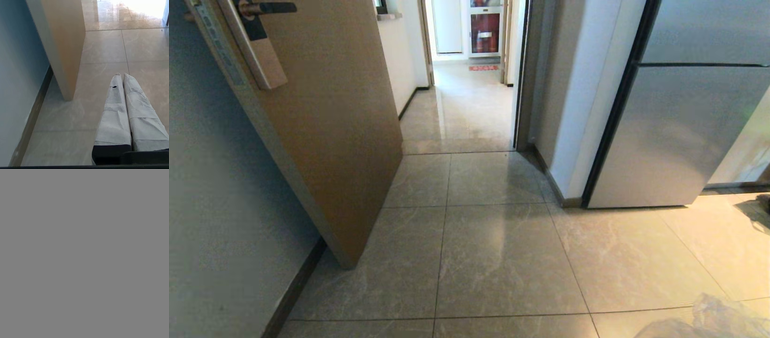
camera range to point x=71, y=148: 80 cm.
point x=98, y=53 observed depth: 141 cm.
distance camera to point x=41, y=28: 69 cm.
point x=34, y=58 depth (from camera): 101 cm.
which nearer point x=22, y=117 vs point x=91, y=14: Point x=22, y=117.
